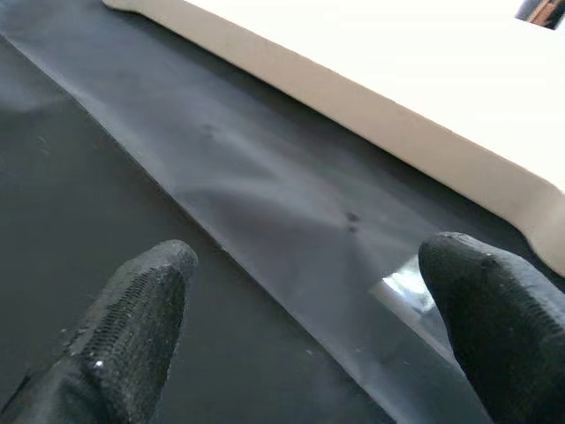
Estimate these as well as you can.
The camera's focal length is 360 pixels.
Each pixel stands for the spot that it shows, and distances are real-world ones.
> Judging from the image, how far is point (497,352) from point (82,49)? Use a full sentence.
Between point (497,352) and point (82,49), the distance is 0.411 meters.
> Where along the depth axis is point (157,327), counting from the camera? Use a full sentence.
Point (157,327) appears at a camera distance of 0.073 meters.
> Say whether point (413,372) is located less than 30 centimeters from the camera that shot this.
yep
